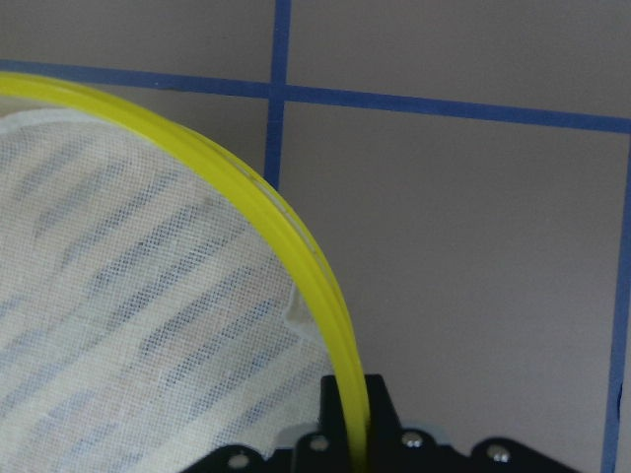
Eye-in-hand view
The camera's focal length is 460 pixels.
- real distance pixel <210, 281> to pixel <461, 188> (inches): 7.5
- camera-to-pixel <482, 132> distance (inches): 11.4
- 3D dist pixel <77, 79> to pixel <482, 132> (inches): 10.1
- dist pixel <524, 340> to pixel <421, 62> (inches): 7.5
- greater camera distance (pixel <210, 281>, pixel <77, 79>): pixel <77, 79>
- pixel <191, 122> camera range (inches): 11.2
